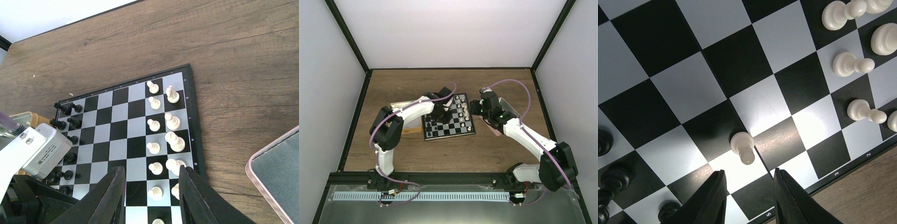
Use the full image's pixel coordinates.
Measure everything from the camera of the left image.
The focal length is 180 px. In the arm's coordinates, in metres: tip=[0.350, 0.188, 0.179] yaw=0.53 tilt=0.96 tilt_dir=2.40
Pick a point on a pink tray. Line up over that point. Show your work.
Pink tray: pixel (278, 177)
Spot straight below the gripper: (202, 192)
Error right in the picture ≈ 0.086 m
Error up in the picture ≈ 0.014 m
Picture right, in the arm's axes = (cos(yaw), sin(yaw)) = (cos(0.53), sin(0.53)) = (0.863, 0.506)
Picture up, in the arm's axes = (-sin(yaw), cos(yaw)) = (-0.506, 0.863)
Move = error right * picture right + error up * picture up = 0.086 * (0.863, 0.506) + 0.014 * (-0.506, 0.863) = (0.067, 0.056) m
Goal = tip + move = (0.350, 0.188) + (0.067, 0.056) = (0.417, 0.244) m
Distance to move = sqrt(0.067^2 + 0.056^2) = 0.087 m
Lined up before the move (within 0.02 m)? 0.087 >= 0.02, so no
